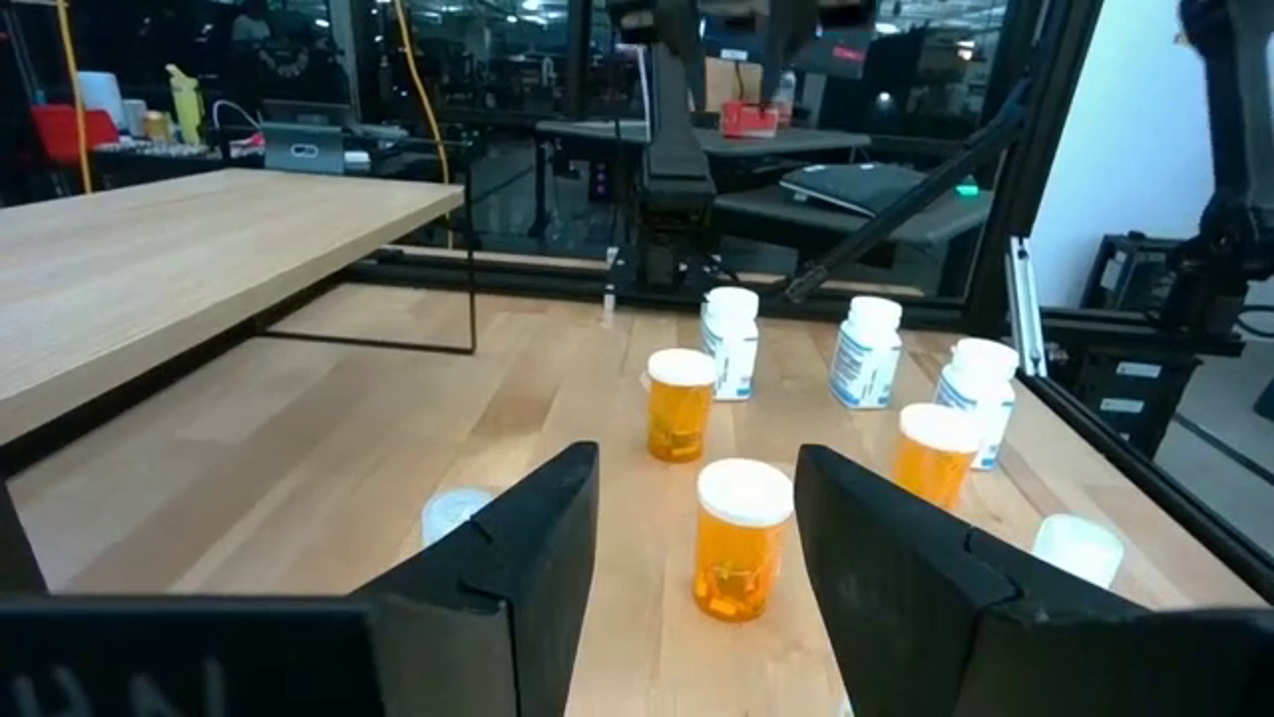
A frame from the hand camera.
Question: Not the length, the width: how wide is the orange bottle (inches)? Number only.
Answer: 1.5

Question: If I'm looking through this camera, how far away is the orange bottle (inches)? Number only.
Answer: 11.4

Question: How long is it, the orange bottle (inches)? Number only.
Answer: 3.1

